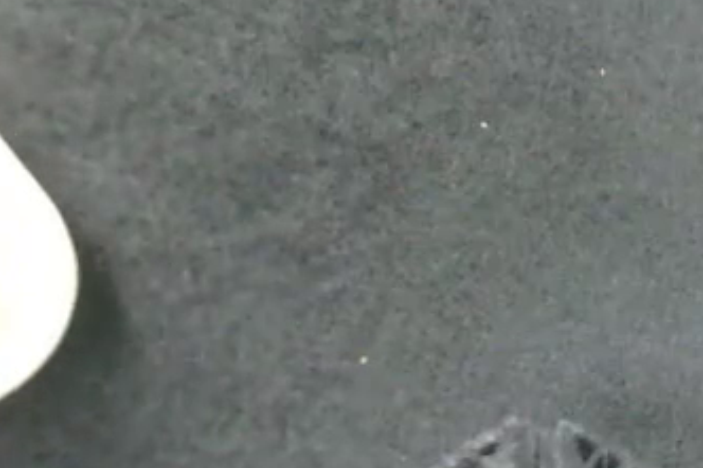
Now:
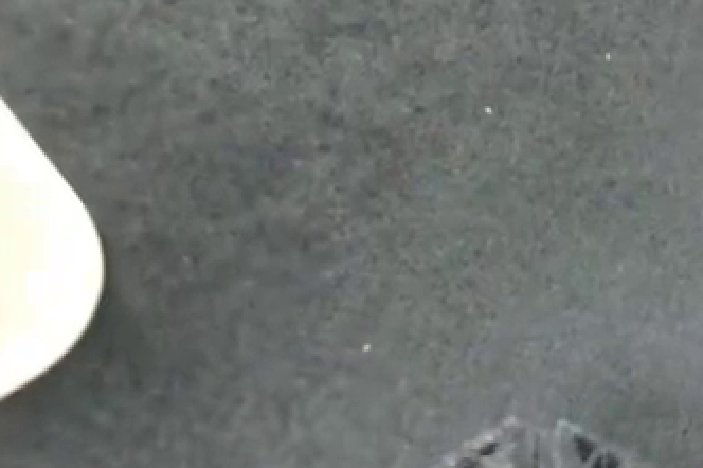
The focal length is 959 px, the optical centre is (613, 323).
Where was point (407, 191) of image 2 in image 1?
[404, 205]
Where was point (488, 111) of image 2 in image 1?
[484, 126]
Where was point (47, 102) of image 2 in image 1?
[48, 118]
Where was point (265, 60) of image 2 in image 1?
[264, 76]
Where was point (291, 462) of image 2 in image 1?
out of view
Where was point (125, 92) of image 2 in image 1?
[126, 108]
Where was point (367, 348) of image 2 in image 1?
[364, 360]
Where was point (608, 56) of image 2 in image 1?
[602, 71]
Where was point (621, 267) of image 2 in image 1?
[615, 280]
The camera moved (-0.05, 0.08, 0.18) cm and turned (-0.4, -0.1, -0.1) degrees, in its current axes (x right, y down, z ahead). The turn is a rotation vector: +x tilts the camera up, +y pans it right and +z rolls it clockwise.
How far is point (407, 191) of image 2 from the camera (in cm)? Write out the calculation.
In image 1: (404, 205)
Lens distortion: small
Without the rotation = (404, 205) rotated by (0.4, 0.1, 0.1) degrees = (406, 198)
Disparity in y = 198 - 191 = 7 px, too small to triangulate
Depth ≈ 15.3 cm
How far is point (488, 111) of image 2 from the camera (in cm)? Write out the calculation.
In image 1: (484, 126)
Lens distortion: small
Without the rotation = (484, 126) rotated by (0.4, 0.1, 0.1) degrees = (486, 119)
Disparity in y = 119 - 111 = 8 px, too small to triangulate
Depth ≈ 15.8 cm
